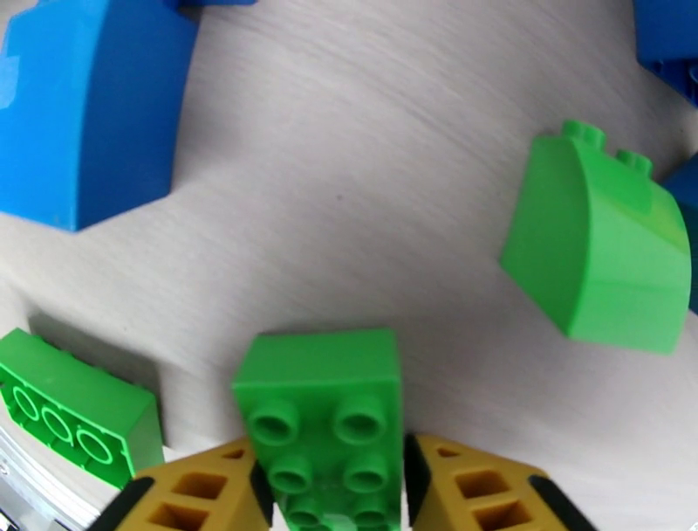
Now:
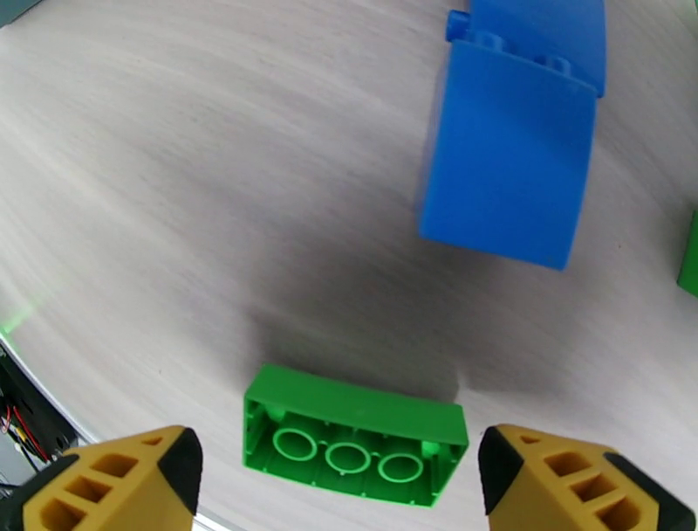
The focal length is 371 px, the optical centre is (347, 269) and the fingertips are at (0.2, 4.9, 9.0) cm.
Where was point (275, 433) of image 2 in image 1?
[13, 390]
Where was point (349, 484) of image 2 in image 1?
[73, 453]
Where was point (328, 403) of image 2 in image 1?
[30, 366]
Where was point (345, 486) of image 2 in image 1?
[71, 455]
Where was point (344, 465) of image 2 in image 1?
[60, 432]
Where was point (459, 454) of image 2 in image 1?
[121, 447]
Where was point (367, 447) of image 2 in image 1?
[62, 417]
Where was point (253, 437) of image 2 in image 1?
[6, 392]
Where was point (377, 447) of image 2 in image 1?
[70, 419]
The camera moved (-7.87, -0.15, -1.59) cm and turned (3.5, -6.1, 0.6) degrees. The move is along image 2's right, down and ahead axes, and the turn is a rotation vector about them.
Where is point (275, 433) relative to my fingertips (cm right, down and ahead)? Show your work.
Same point in image 1: (13, 390)
Lens distortion: too large to triangulate
Depth by eye ≈ 9.6 cm
Right of the camera ≈ -2.1 cm
Down from the camera ≈ 4.7 cm
From the fingertips = (right, down, depth) − fingertips = (-2.1, 4.7, 9.6) − (0.2, 4.9, 9.0) = (-2.3, -0.2, 0.6) cm
If I closed now, would that point be between the fingertips? maybe
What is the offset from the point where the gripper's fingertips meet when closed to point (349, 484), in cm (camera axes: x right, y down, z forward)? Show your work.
Same point in image 1: (73, 453)
Lens distortion: too large to triangulate
Depth by eye ≈ 9.9 cm
Right of the camera ≈ 0.1 cm
Down from the camera ≈ 6.6 cm
From the fingertips = (right, down, depth) − fingertips = (0.1, 6.6, 9.9) − (0.2, 4.9, 9.0) = (-0.1, 1.7, 0.9) cm
If I closed now, would that point be between the fingertips? no
